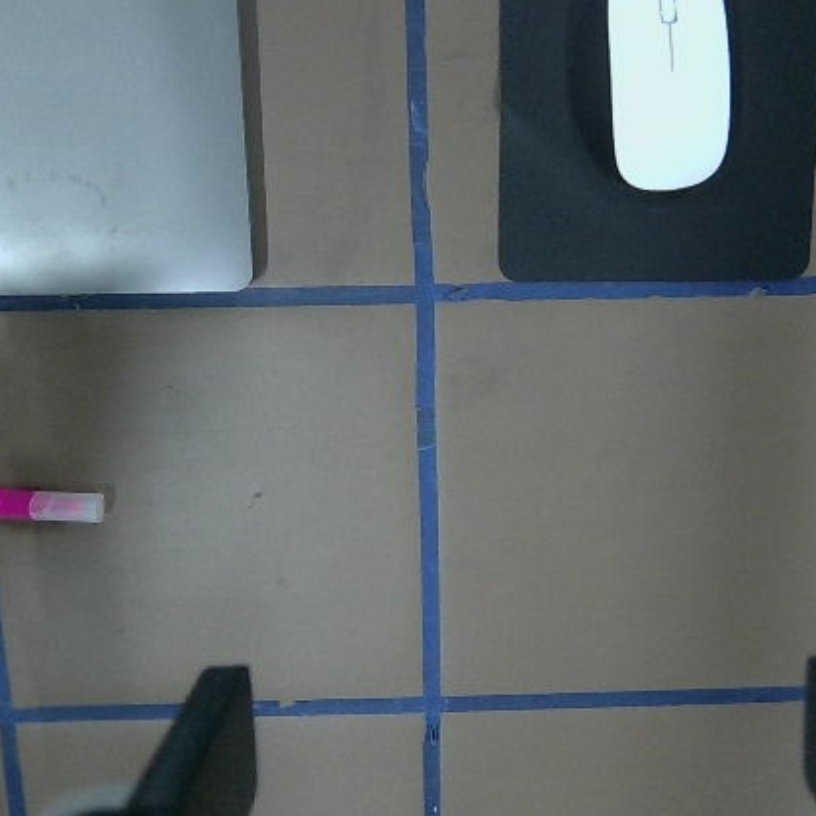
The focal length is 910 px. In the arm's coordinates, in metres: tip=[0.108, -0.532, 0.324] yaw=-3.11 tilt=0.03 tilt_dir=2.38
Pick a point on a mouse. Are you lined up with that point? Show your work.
Mouse: pixel (668, 2)
Going straight down, the gripper lands at: (468, 380)
Gap right in the picture ≈ 0.099 m
Gap up in the picture ≈ 0.187 m
Picture right, in the arm's axes = (cos(yaw), sin(yaw)) = (cos(-3.11), sin(-3.11)) = (-1.000, -0.032)
Picture up, in the arm's axes = (-sin(yaw), cos(yaw)) = (0.032, -1.000)
Move = gap right × picture right + gap up × picture up = 0.099 × (-1.000, -0.032) + 0.187 × (0.032, -1.000) = (-0.093, -0.190) m
Goal = tip + move = (0.108, -0.532) + (-0.093, -0.190) = (0.015, -0.722) m
Distance to move = √((-0.093)² + (-0.190)²) = 0.212 m
Lined up (within 0.02 m)? 0.212 ≥ 0.02, so no
